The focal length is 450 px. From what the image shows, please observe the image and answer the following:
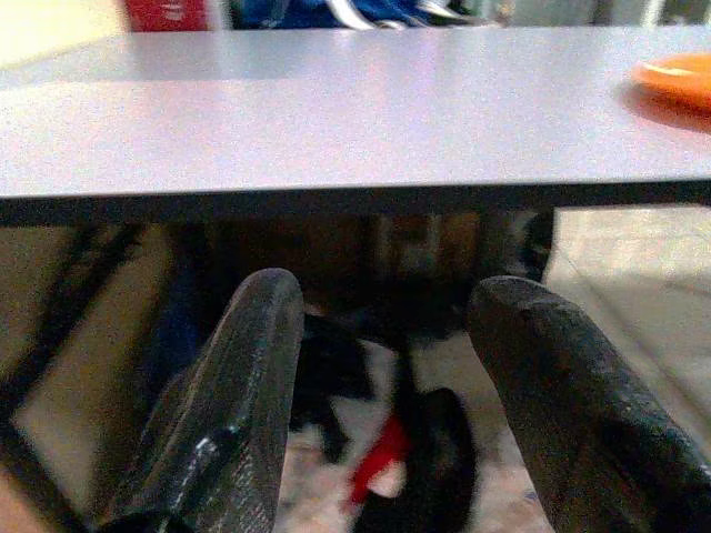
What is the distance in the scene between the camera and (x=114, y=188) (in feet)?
0.81

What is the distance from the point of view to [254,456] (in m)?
0.06

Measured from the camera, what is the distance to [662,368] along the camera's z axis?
983 millimetres

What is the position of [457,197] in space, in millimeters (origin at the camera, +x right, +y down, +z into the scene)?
(55, -34, 249)

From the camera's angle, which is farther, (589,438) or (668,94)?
(668,94)

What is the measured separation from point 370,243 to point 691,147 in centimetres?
75.7

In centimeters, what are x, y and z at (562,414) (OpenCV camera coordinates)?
(3.0, 2.3, 6.6)

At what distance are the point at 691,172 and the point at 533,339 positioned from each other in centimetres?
24.7

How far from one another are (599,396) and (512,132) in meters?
0.28

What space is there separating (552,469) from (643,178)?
233mm

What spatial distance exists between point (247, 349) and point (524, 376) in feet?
0.15

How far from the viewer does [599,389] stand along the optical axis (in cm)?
6.2

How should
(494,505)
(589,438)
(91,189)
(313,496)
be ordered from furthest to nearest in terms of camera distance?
(494,505)
(313,496)
(91,189)
(589,438)

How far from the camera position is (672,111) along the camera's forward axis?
1.120ft

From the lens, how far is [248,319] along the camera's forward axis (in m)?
0.07

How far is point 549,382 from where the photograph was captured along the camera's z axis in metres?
0.07

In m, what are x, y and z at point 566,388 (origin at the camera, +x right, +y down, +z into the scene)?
(0.030, 0.019, 0.066)

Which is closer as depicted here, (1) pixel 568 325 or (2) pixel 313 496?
(1) pixel 568 325

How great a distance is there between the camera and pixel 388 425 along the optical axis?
0.66 meters

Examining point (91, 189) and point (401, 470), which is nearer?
point (91, 189)

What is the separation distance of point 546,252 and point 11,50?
105.2cm

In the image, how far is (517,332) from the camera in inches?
3.16

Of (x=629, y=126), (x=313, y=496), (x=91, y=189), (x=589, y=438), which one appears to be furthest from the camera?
(x=313, y=496)
